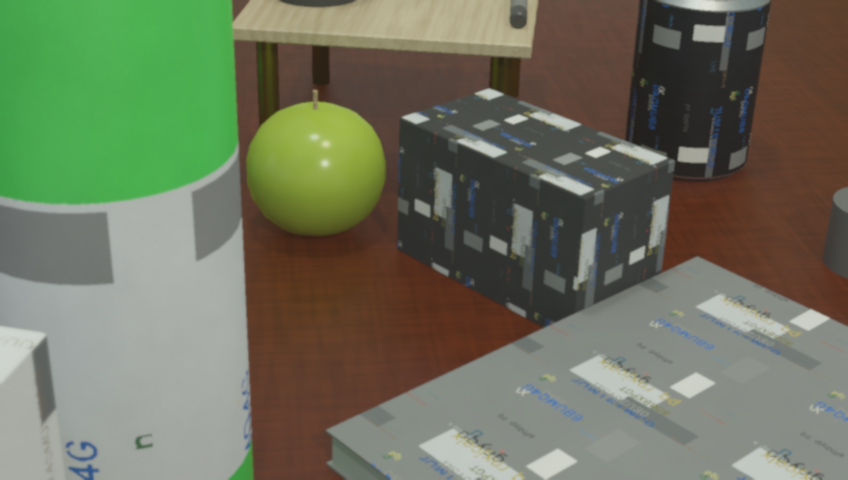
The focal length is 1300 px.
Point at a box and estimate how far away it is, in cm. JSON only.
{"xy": [529, 204], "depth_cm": 59.7}
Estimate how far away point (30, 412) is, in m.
0.287
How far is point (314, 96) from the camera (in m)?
0.668
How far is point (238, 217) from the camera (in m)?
0.419
